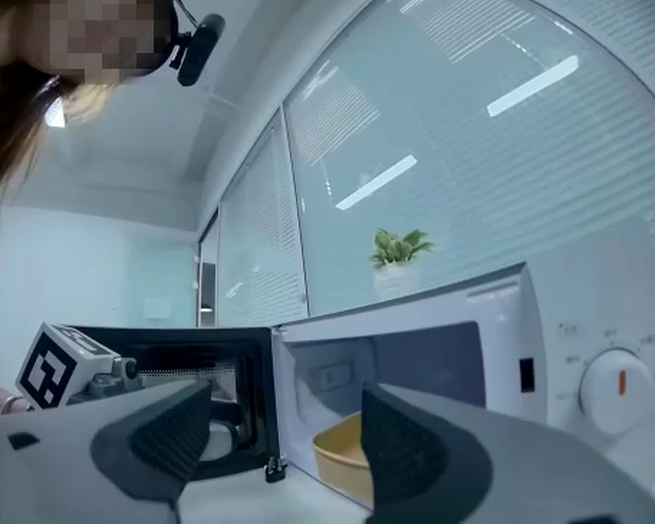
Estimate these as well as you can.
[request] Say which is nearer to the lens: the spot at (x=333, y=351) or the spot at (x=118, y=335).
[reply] The spot at (x=118, y=335).
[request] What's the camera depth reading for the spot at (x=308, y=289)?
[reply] Approximately 77 centimeters.
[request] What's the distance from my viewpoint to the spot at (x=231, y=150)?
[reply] Approximately 175 centimeters.
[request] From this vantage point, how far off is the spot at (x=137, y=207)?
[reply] Approximately 202 centimeters.
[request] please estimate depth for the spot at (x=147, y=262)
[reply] Approximately 191 centimeters.
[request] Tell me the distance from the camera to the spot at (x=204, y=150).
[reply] Approximately 229 centimeters.
